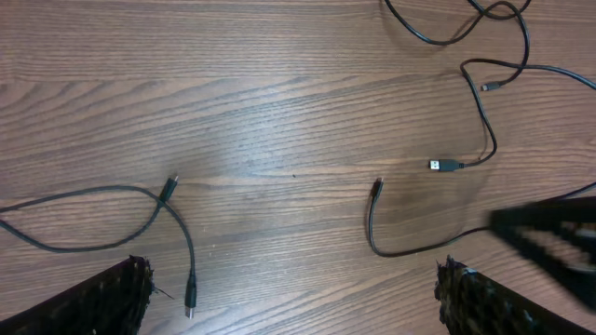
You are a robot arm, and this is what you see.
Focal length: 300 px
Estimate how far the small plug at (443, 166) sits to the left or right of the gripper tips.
Right 0.216 m.
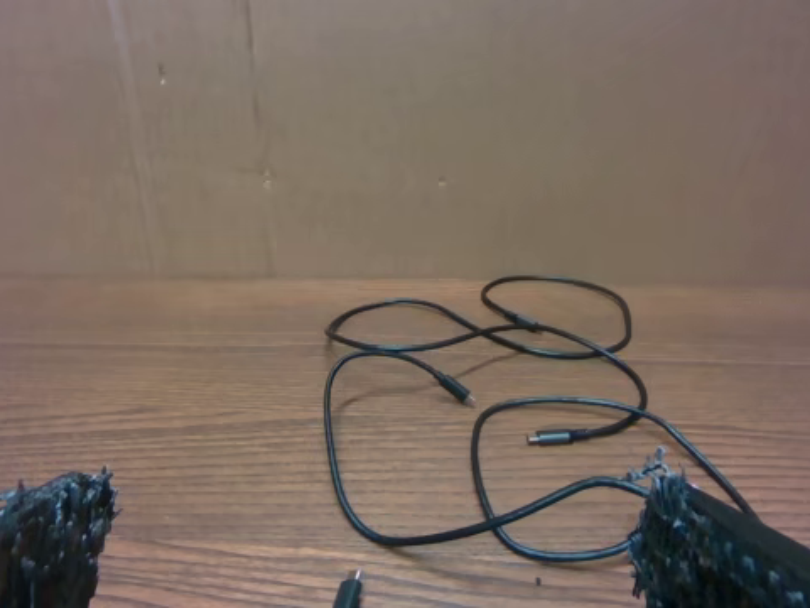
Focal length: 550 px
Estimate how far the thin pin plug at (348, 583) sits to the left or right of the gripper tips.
Left 0.017 m.
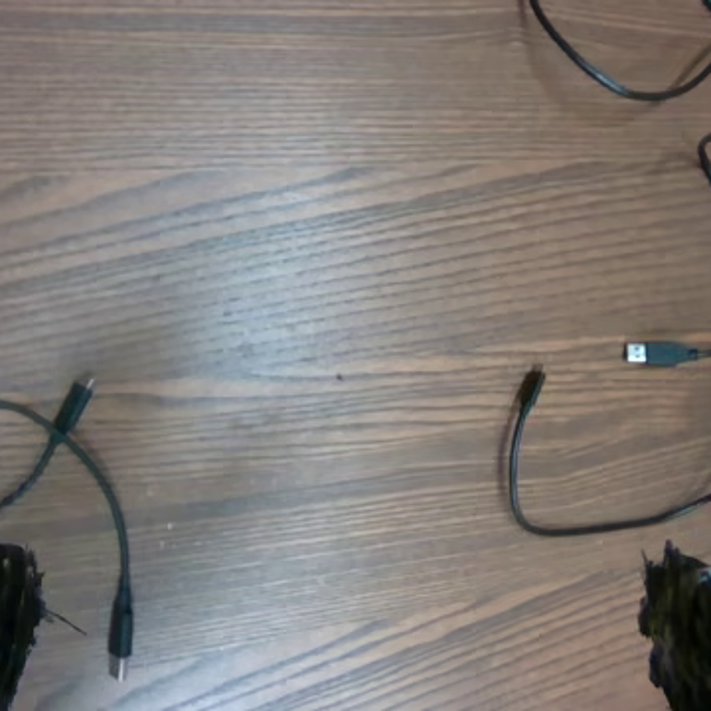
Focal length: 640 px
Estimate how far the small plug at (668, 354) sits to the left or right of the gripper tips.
Right 0.225 m.
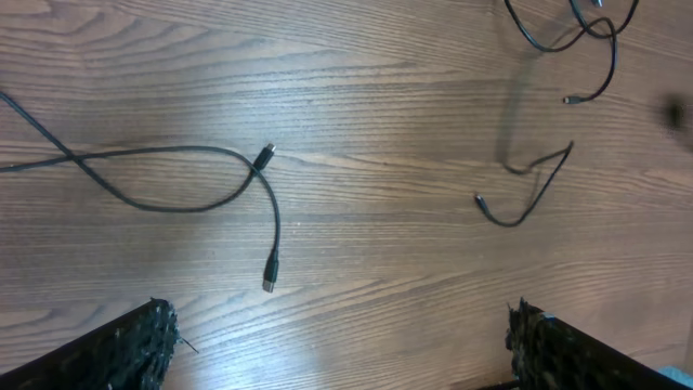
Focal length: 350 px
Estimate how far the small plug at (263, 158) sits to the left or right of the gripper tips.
Left 0.093 m.
